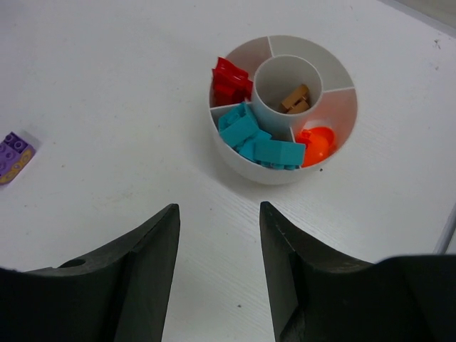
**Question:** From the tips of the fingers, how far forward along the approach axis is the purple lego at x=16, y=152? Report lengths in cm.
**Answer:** Still 15.7cm.

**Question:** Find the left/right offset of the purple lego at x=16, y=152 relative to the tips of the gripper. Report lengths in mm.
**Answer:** Roughly 253mm to the left for the purple lego at x=16, y=152.

